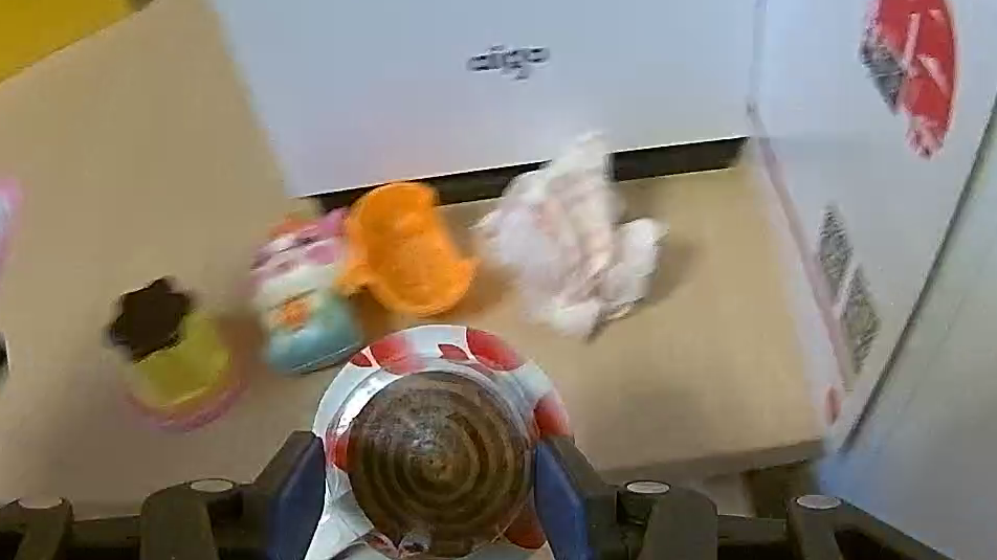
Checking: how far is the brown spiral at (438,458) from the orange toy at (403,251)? about 17.6 cm
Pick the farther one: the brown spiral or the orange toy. the orange toy
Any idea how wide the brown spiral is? about 3.1 cm
